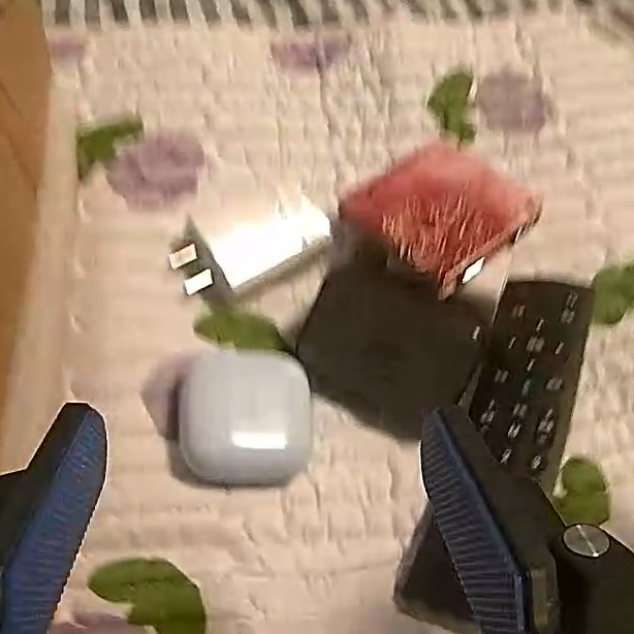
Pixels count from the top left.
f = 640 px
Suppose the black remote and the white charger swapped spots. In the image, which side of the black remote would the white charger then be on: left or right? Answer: right
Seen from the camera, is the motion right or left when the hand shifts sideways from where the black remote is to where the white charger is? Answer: left
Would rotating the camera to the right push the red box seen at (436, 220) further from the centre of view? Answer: no
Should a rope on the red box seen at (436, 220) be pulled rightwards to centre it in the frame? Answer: no
